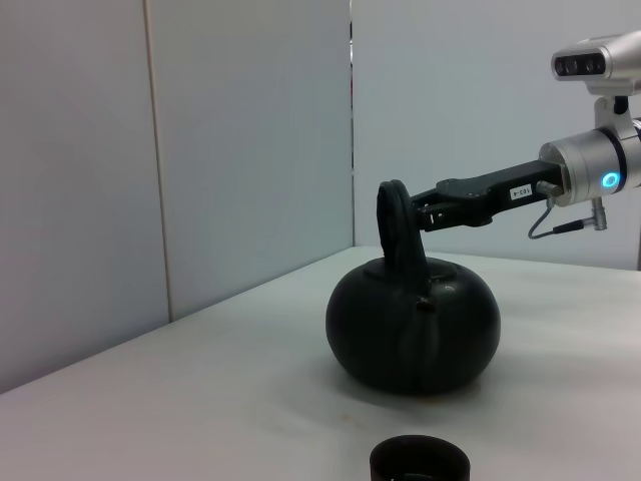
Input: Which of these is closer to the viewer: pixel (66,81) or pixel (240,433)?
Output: Pixel (240,433).
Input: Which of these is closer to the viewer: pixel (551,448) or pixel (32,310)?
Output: Pixel (551,448).
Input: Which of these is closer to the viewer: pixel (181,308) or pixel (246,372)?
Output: Pixel (246,372).
